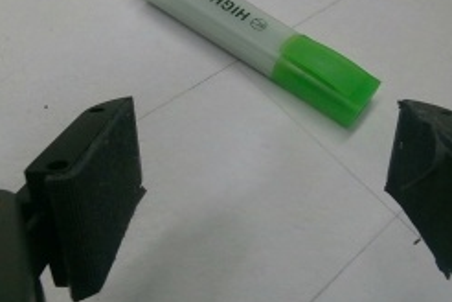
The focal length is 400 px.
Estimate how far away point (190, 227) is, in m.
0.137
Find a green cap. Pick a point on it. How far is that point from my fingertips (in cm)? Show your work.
Where the fingertips would meet: at (256, 146), depth ≈ 10.8 cm
Green cap: at (320, 76), depth ≈ 15.9 cm
Ahead = object depth − fingertip depth = 15.9 − 10.8 = 5.1 cm
Right of the fingertips ≈ 2.8 cm
Down from the fingertips ≈ -3.0 cm
Distance = √(ahead² + right² + down²) = √(5.1² + 2.8² + (-3.0)²) = 6.5 cm
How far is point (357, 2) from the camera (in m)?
0.203
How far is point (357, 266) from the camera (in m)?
0.136
